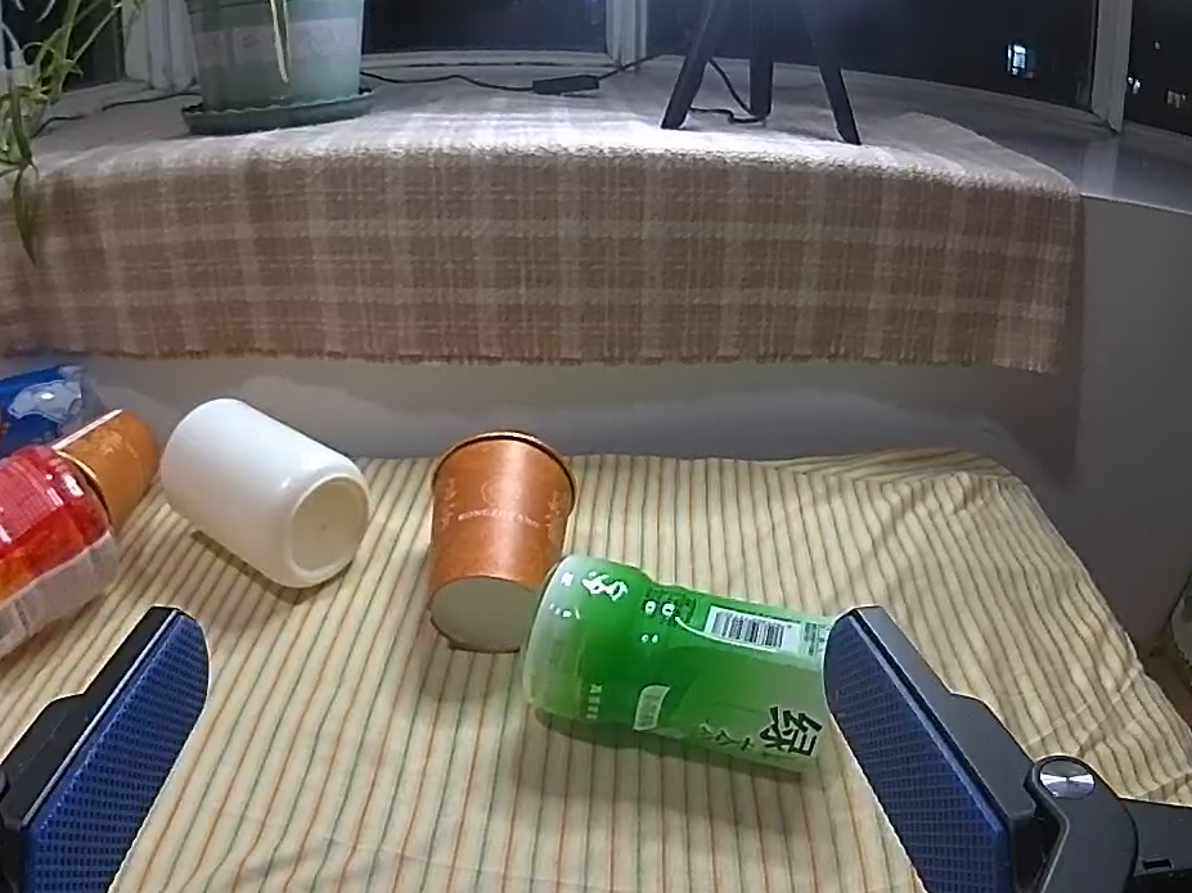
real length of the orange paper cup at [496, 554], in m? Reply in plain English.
Measured end to end, the orange paper cup at [496, 554] is approximately 0.102 m.

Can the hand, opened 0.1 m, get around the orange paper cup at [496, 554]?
yes

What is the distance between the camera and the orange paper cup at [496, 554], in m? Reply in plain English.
From the viewpoint of this photo, the orange paper cup at [496, 554] is 0.323 m away.

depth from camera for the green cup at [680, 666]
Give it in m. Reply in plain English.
In camera coordinates, the green cup at [680, 666] has a depth of 0.266 m.

